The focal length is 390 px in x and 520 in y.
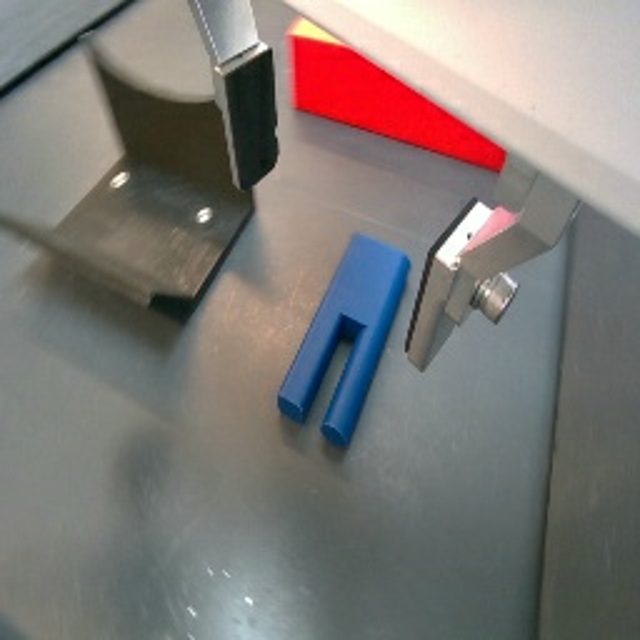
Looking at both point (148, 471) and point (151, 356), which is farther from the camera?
point (151, 356)

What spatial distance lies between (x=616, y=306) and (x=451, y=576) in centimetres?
13.7

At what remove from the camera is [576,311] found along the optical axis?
22.1cm

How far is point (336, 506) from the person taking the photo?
185mm

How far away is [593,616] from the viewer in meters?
0.142

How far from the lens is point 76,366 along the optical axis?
22.5cm

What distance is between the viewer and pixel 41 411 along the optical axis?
0.212m

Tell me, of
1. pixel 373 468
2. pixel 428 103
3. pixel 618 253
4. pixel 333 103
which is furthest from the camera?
pixel 333 103

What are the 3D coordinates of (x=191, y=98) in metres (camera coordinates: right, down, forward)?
(-0.077, -0.106, 0.248)

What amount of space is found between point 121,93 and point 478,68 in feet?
0.899

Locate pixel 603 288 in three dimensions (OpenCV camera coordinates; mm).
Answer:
(162, -13, 215)

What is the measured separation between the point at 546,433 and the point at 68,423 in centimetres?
25.2

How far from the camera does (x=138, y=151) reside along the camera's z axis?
297mm

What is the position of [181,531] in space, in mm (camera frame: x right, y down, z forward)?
(-61, 74, 181)

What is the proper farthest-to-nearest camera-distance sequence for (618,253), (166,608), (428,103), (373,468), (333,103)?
(333,103) → (428,103) → (618,253) → (373,468) → (166,608)

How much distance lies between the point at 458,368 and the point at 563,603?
94 mm

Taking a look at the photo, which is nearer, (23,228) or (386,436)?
(386,436)

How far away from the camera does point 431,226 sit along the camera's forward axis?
27.4 centimetres

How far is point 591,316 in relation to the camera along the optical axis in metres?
0.211

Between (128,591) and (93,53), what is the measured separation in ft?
0.823

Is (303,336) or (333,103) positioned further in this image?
(333,103)

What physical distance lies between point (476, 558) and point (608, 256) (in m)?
0.155

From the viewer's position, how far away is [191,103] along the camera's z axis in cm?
24.6
